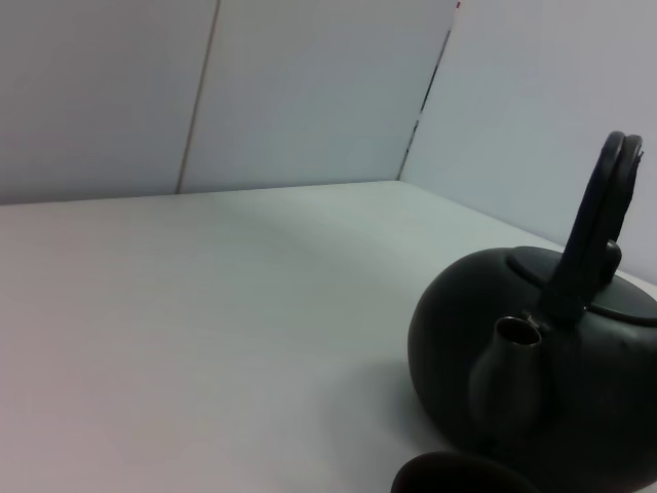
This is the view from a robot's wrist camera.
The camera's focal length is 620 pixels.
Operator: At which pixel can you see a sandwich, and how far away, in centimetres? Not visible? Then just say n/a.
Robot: n/a
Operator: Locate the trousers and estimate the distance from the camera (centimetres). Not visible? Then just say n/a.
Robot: n/a
Operator: How far apart, point to point, are the teapot seen at (534, 361) and the point at (221, 195)? No need to be exact. Not visible? Then just say n/a.
Robot: 39 centimetres
